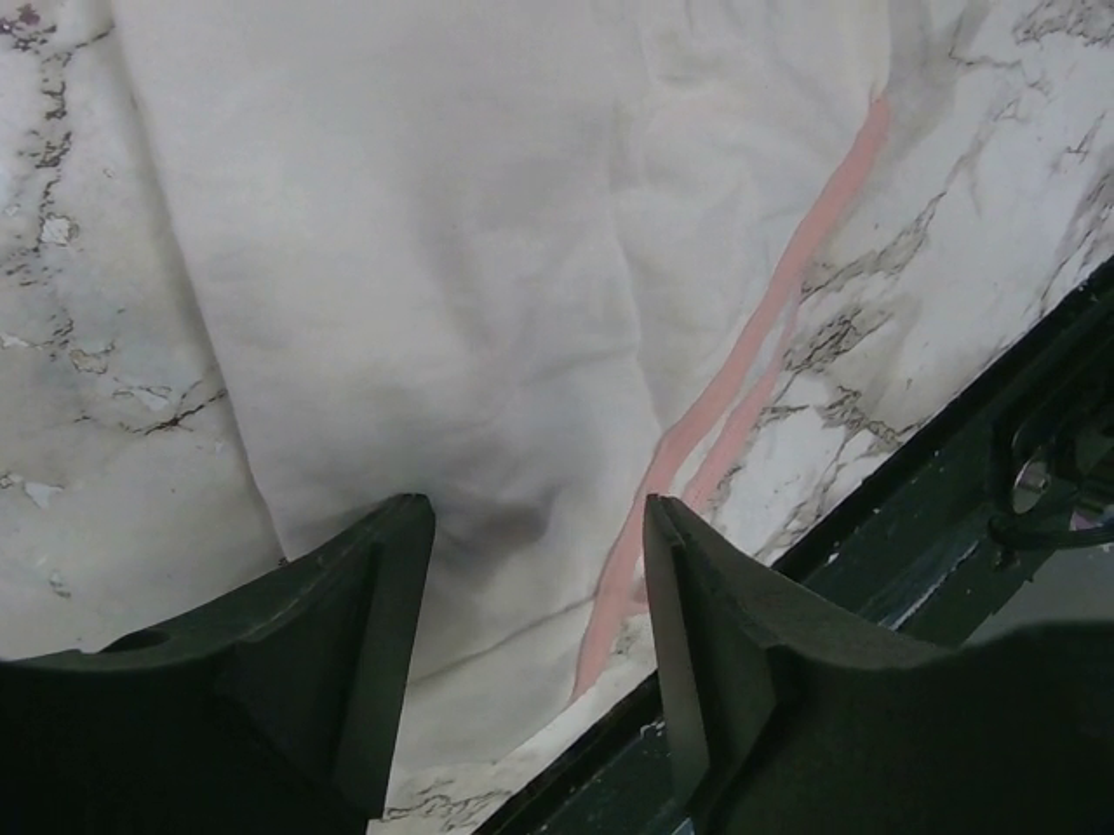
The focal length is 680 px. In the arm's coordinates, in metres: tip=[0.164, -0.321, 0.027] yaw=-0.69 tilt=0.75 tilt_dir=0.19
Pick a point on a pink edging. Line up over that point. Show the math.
Pink edging: pixel (686, 434)
Going straight down, the gripper lands at: (498, 485)
Error right in the picture ~ 0.058 m
Error up in the picture ~ 0.002 m
Picture right, in the arm's axes = (cos(yaw), sin(yaw)) = (cos(-0.69), sin(-0.69)) = (0.771, -0.637)
Picture up, in the arm's axes = (-sin(yaw), cos(yaw)) = (0.637, 0.771)
Move = error right * picture right + error up * picture up = 0.058 * (0.771, -0.637) + 0.002 * (0.637, 0.771) = (0.046, -0.035) m
Goal = tip + move = (0.164, -0.321) + (0.046, -0.035) = (0.210, -0.356) m
Length of the move = sqrt(0.046**2 + (-0.035)**2) = 0.058 m
Lined up before moving (within 0.02 m)? 0.058 >= 0.02, so no
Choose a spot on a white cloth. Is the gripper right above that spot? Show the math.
White cloth: pixel (481, 230)
Going straight down, the gripper lands at: (498, 485)
Error right in the picture ~ -0.003 m
Error up in the picture ~ 0.059 m
Picture right, in the arm's axes = (cos(yaw), sin(yaw)) = (cos(-0.69), sin(-0.69)) = (0.771, -0.637)
Picture up, in the arm's axes = (-sin(yaw), cos(yaw)) = (0.637, 0.771)
Move = error right * picture right + error up * picture up = -0.003 * (0.771, -0.637) + 0.059 * (0.637, 0.771) = (0.035, 0.047) m
Goal = tip + move = (0.164, -0.321) + (0.035, 0.047) = (0.199, -0.274) m
Length of the move = sqrt(0.035**2 + 0.047**2) = 0.059 m
Lined up (within 0.02 m)? 0.059 >= 0.02, so no
